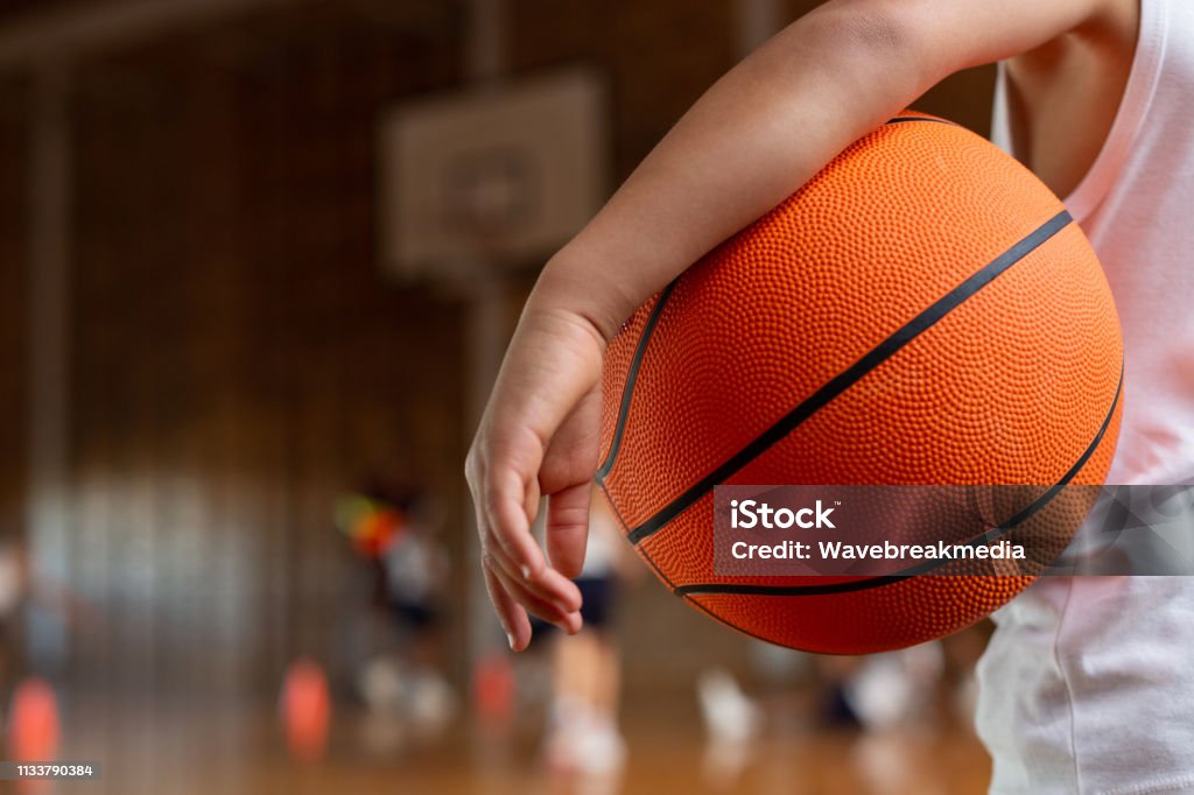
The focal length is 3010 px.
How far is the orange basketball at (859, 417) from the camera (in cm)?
115.5
